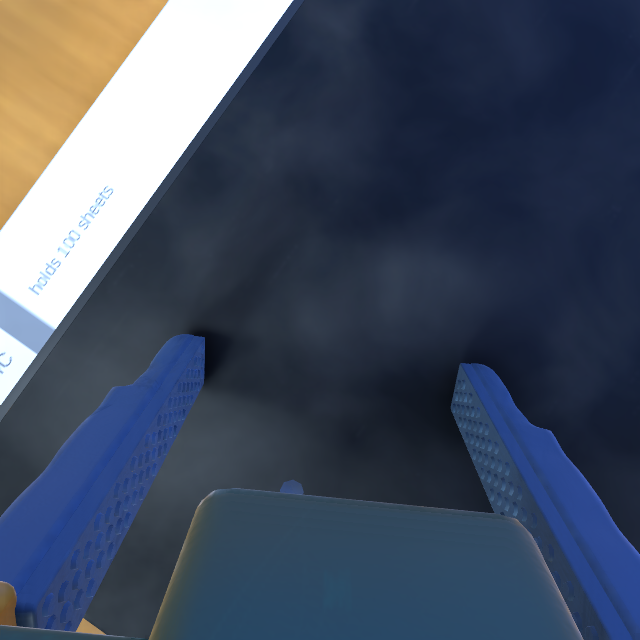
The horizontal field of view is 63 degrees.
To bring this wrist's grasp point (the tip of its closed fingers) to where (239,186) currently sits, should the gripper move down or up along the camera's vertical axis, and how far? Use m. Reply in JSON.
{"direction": "up", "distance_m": 0.061}

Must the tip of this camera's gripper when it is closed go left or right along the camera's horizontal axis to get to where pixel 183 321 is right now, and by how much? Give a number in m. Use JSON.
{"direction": "left", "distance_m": 0.048}

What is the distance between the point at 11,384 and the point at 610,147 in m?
0.213

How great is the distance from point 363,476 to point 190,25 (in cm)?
16.0

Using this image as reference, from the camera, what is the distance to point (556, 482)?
108 mm

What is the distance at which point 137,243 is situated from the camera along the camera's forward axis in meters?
0.171

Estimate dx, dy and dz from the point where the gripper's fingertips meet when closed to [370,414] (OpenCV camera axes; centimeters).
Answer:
(1.3, 1.4, 0.3)

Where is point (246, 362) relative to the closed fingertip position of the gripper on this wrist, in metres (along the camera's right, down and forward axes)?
(-0.027, -0.003, 0.003)

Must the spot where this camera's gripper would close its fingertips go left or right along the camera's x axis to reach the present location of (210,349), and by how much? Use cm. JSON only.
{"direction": "left", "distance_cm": 3.9}

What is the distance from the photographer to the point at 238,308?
171 millimetres

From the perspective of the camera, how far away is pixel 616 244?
17.3 centimetres

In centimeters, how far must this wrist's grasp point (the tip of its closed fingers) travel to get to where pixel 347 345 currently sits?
1.1

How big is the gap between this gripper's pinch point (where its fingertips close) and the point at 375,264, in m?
0.039

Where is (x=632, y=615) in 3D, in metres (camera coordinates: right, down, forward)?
(0.047, 0.044, 0.078)

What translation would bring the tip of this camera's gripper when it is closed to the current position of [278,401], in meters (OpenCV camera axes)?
(-0.017, 0.010, 0.003)

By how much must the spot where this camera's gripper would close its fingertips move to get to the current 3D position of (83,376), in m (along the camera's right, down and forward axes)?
(-0.080, 0.001, 0.002)

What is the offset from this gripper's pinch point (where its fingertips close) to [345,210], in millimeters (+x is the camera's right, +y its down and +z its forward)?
(5, -53, 5)

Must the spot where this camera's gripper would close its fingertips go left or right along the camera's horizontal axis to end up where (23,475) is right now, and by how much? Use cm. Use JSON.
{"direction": "left", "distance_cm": 9.9}

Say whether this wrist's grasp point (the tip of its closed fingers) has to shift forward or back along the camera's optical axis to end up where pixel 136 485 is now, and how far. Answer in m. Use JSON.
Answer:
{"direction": "back", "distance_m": 0.060}
